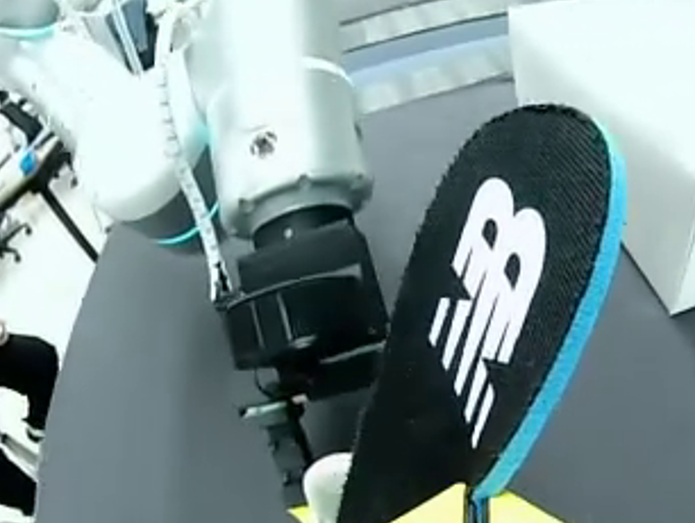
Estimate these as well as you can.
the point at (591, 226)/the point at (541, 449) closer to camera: The point at (591, 226).
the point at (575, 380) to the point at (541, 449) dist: 6 centimetres.
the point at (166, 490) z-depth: 37 centimetres.
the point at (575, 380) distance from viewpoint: 31 centimetres.
